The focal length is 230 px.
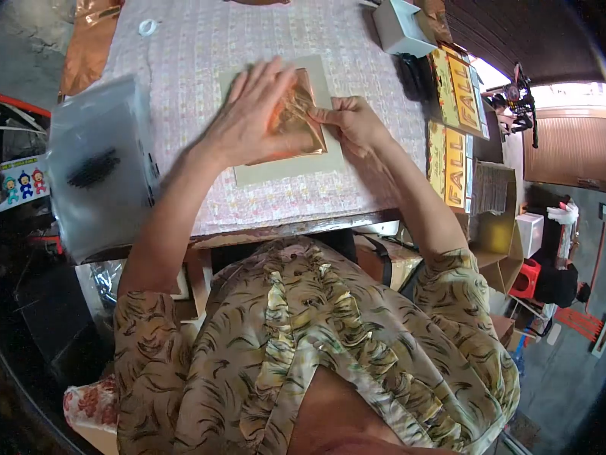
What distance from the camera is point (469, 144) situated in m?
0.425

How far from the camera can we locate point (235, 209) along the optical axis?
33.8 cm

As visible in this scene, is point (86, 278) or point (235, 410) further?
point (86, 278)

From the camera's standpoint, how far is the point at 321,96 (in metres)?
0.317

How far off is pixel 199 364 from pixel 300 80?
411mm

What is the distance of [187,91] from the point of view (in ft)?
0.959

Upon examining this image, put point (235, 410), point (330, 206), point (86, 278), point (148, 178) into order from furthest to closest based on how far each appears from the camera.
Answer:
point (86, 278)
point (330, 206)
point (148, 178)
point (235, 410)

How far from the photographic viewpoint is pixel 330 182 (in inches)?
14.79

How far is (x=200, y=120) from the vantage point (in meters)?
0.307

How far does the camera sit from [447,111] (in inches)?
14.14

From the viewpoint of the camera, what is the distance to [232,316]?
0.780ft

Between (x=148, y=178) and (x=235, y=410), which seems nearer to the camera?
(x=235, y=410)

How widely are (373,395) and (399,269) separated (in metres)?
0.526

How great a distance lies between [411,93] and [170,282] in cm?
54.8

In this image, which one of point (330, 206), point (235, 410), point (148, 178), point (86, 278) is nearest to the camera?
point (235, 410)

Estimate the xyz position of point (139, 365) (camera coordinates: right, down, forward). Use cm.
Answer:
(-16.3, 14.3, 16.3)

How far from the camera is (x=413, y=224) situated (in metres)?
0.336

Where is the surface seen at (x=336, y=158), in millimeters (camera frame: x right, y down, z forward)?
(53, -105, 347)

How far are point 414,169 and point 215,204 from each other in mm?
296

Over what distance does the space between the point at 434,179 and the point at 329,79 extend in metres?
0.279

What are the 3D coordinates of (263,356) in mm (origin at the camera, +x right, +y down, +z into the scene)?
(-35, 124, 197)

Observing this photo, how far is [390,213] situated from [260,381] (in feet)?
1.105

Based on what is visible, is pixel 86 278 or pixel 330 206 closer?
pixel 330 206
